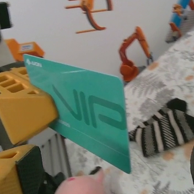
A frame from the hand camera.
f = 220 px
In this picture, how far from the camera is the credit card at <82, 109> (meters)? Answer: Depth: 0.118m.
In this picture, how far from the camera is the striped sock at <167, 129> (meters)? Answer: Depth: 0.451m.
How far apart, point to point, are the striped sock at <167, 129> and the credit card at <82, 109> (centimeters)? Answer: They're about 36.7cm apart.
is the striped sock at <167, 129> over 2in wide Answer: Yep
